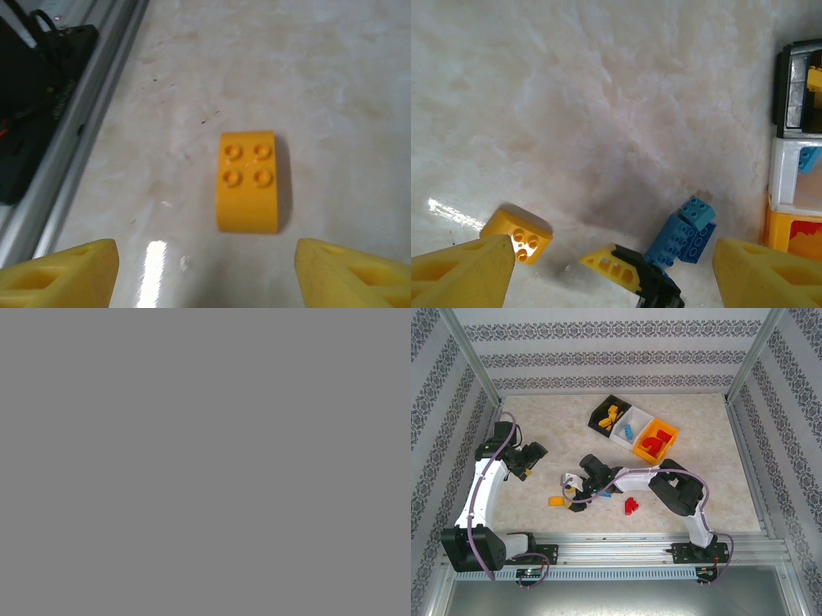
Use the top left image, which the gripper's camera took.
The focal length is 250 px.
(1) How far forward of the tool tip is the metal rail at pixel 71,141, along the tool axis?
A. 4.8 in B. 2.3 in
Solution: A
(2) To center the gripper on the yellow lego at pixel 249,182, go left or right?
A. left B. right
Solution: B
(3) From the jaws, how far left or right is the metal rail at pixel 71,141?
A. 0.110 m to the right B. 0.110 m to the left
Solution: B
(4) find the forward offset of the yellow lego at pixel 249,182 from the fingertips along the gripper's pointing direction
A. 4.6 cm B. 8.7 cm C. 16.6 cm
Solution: A
